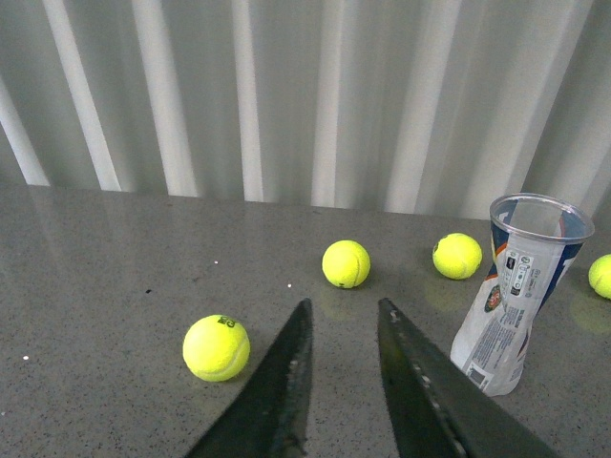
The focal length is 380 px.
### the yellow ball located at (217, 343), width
6 cm

